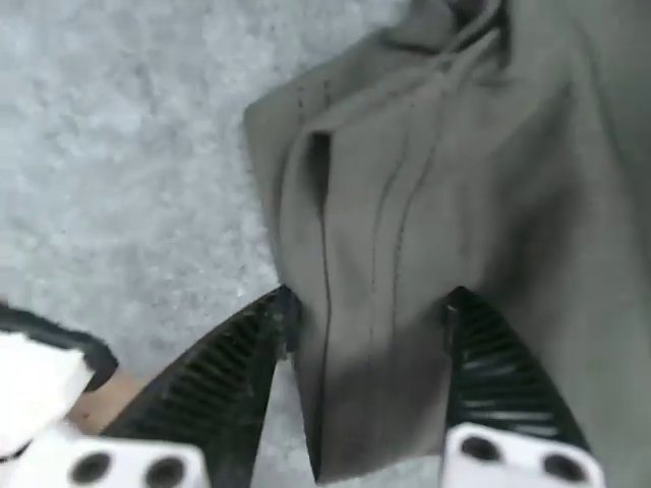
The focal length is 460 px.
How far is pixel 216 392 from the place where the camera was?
0.092 meters

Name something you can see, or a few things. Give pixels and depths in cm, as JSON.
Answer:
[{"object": "creased shirt", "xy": [509, 153], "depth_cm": 9.9}]

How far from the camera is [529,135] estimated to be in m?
0.097

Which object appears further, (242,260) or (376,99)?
(242,260)

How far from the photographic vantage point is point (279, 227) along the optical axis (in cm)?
10.8

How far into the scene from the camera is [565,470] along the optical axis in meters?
0.069

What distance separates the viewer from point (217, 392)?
3.61 inches

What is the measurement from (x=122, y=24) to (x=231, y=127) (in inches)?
1.10

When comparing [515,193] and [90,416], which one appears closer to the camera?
[515,193]

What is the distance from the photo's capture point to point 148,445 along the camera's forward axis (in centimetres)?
7.5

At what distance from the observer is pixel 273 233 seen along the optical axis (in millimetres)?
111

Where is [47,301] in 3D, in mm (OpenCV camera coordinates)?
(-72, 17, 123)

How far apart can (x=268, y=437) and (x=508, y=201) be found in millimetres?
102

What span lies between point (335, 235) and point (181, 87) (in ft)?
0.149

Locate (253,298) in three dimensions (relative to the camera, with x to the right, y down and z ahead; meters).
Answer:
(-0.017, 0.016, 0.120)

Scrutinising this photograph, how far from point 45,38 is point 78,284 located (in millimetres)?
59

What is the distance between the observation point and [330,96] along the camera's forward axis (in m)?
0.094
